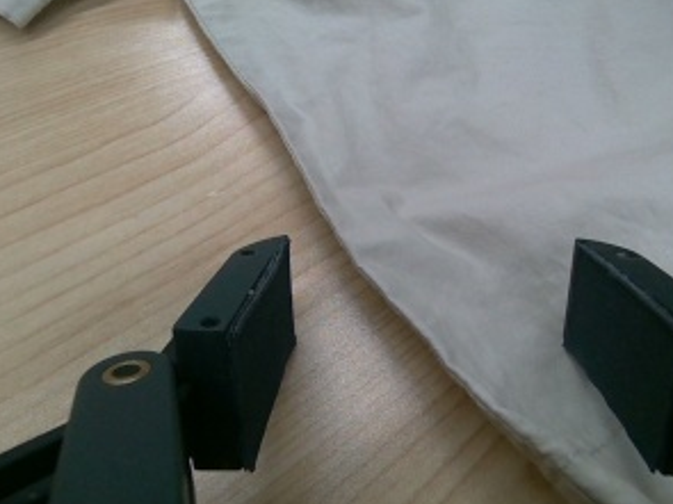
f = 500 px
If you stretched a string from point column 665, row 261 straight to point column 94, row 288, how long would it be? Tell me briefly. roughly 4.9 inches
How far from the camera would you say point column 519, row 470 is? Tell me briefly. It's about 3.5 inches away.
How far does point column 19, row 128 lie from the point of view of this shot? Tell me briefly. The depth is 5.7 inches.
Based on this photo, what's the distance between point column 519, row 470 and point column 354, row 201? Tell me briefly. Straight line: 2.7 inches.
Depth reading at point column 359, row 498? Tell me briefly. Close to 3.6 inches.
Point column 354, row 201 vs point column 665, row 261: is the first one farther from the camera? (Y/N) Y
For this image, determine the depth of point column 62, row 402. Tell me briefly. 4.2 inches or so.
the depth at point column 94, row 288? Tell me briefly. Roughly 4.7 inches from the viewpoint.
